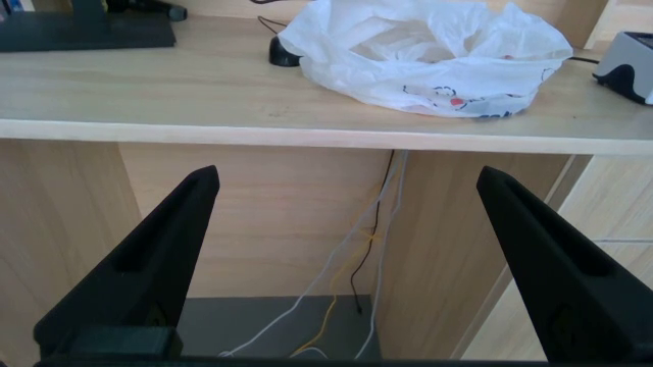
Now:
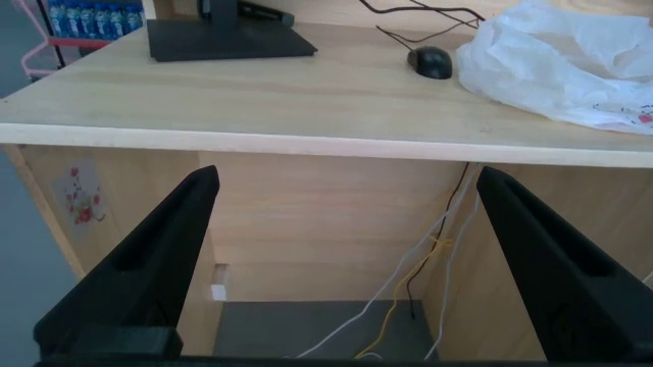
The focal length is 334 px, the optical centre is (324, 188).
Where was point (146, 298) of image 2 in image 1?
on the gripper
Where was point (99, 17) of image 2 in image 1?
hidden
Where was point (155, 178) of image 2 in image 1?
[47, 169]
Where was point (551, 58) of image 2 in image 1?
[329, 40]
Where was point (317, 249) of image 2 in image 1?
[255, 242]
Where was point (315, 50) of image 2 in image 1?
[174, 41]
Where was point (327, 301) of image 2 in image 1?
[273, 295]
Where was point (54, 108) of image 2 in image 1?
out of view
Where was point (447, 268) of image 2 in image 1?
[384, 263]
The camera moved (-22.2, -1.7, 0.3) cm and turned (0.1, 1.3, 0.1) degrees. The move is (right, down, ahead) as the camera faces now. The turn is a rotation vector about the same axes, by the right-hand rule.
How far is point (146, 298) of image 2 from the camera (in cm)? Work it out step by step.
Match in image 1: it moves with the camera, so can't triangulate
Depth ≈ 7.5 cm
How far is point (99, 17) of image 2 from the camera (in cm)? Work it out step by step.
Match in image 1: hidden, so can't triangulate
Depth ≈ 123.4 cm
